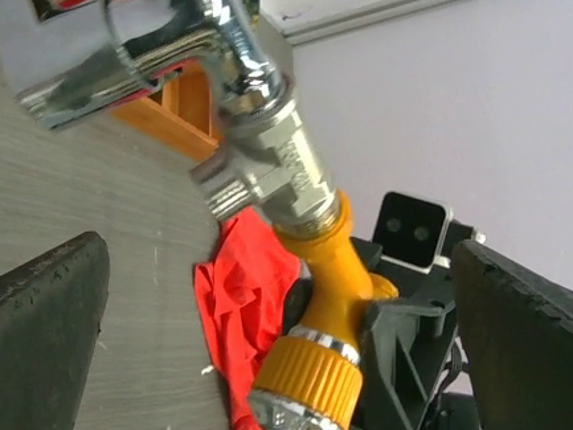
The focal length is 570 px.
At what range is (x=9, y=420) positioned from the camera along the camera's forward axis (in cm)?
9.8

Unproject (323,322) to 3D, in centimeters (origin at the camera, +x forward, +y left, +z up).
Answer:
(21.6, -1.4, -4.0)

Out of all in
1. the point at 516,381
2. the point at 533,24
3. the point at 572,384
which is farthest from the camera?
the point at 533,24

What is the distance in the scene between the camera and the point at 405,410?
25.7 cm

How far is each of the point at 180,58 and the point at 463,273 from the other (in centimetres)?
8.5

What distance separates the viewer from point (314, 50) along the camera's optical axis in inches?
40.19

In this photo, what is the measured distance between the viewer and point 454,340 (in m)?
0.292

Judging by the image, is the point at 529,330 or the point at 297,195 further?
the point at 297,195

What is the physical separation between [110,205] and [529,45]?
67.8 centimetres

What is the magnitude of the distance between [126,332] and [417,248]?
1.002 feet

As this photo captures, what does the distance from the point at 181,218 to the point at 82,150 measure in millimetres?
158

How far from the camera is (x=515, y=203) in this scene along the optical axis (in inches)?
32.56

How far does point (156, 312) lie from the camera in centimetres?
57.6

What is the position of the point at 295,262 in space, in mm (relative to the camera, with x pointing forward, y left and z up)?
(807, -13, -66)

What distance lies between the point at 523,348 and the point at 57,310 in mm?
90

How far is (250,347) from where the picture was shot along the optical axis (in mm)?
714

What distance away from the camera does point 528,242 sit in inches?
31.92

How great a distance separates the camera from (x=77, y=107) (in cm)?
13.6

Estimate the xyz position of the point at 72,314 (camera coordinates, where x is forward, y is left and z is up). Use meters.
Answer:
(0.124, 0.046, -0.021)

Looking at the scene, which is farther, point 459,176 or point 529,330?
point 459,176

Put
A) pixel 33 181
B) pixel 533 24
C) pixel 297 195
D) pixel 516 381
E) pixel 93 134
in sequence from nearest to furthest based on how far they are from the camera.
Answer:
pixel 516 381 → pixel 297 195 → pixel 33 181 → pixel 93 134 → pixel 533 24

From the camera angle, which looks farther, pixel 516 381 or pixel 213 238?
pixel 213 238

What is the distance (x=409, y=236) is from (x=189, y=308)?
34.1 cm
